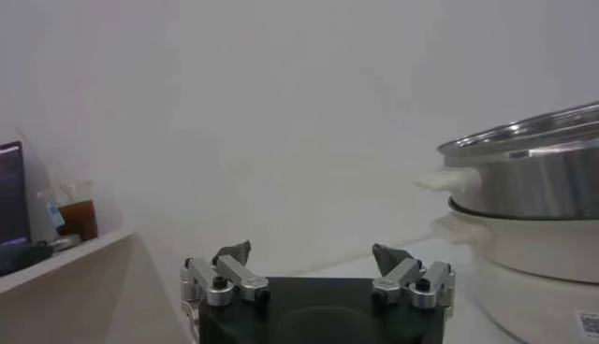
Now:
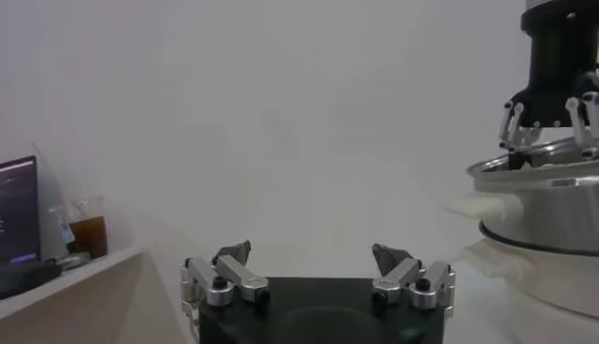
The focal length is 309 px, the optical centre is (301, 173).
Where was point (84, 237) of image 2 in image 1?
[74, 221]
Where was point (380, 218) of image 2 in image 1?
[362, 197]
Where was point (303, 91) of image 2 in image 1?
[286, 74]
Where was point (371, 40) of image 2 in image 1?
[352, 23]
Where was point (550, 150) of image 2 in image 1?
[515, 129]
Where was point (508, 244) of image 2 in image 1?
[470, 214]
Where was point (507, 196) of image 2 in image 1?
[468, 170]
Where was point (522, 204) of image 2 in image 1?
[481, 176]
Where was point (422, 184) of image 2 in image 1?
[402, 164]
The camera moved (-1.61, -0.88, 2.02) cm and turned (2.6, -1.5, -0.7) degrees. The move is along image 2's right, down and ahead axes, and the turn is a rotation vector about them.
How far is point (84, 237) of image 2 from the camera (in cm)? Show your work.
In image 1: (74, 221)
Lens distortion: small
Corrected for the turn = (74, 221) rotated by (-2.6, 1.5, 0.7) degrees = (84, 232)
Shift in y = 232 - 237 = -5 px, too small to triangulate
Estimated depth ~ 61.7 cm
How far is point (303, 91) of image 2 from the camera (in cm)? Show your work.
In image 1: (286, 74)
Lens distortion: small
Corrected for the turn = (286, 74) rotated by (-2.6, 1.5, 0.7) degrees = (295, 89)
Shift in x = 295 - 303 = -8 px, too small to triangulate
Estimated depth ~ 64.0 cm
